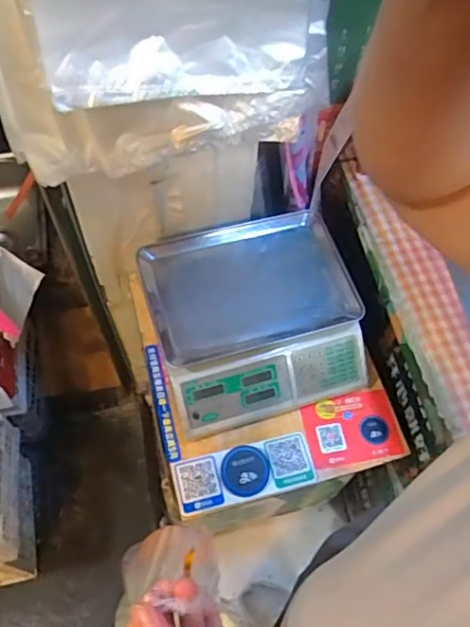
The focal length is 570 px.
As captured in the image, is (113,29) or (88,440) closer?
(113,29)

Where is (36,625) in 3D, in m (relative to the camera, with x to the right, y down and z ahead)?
(-0.466, 0.734, 1.346)

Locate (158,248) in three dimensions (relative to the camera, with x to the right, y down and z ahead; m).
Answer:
(-0.129, -0.109, 0.966)

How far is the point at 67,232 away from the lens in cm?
99.0

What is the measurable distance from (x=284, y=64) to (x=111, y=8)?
0.181 m

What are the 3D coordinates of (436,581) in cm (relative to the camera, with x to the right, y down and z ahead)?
(11.8, 15.7, 32.6)

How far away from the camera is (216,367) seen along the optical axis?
910 mm

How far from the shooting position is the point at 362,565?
42.8 centimetres

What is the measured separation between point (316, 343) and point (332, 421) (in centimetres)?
14.8

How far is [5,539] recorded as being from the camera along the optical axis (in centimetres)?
116.0

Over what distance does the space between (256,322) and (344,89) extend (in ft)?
1.456

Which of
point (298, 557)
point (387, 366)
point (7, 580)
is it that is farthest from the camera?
point (298, 557)

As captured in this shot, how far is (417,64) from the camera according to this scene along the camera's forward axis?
0.770 feet

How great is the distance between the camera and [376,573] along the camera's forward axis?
0.397m

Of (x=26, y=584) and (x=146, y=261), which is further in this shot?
(x=26, y=584)

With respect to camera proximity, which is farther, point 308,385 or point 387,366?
point 387,366

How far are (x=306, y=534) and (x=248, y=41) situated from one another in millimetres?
1283

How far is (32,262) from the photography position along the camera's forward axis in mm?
1482

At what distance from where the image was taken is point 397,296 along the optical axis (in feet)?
3.055

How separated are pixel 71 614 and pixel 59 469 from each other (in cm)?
33.9

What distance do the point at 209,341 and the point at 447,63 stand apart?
855mm

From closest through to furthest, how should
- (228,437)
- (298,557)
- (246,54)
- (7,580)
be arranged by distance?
1. (246,54)
2. (228,437)
3. (7,580)
4. (298,557)

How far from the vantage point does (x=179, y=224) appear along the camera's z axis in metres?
1.046
